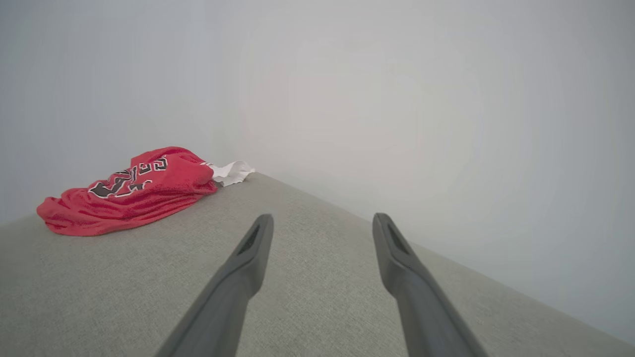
### Which object, the spot at pixel (428, 164) or the spot at pixel (205, 266), has more distance to the camera? Use a full sentence.
Between the spot at pixel (428, 164) and the spot at pixel (205, 266), the object deeper in the scene is the spot at pixel (428, 164).

### Need depth of the spot at pixel (436, 196) from the camera. Use a full sentence.
The depth at the spot at pixel (436, 196) is 51.7 cm.

### depth of the spot at pixel (221, 100)
Use a full sentence.
The range from the camera to the spot at pixel (221, 100) is 87.2 cm.

### depth from camera for the spot at pixel (168, 110)
Use a full sentence.
The z-distance from the camera to the spot at pixel (168, 110) is 88.9 cm.

### I want to know how far the spot at pixel (205, 266) is from the spot at pixel (178, 312). Use a full sentence.
The segment joining the spot at pixel (205, 266) and the spot at pixel (178, 312) has a length of 6.2 cm.

### camera to the spot at pixel (178, 312) distance pls
Use a full sentence.
The spot at pixel (178, 312) has a depth from the camera of 24.9 cm.

### What's the range from the camera to the spot at pixel (73, 303)? Use a full sentence.
The spot at pixel (73, 303) sits 25.2 cm from the camera.

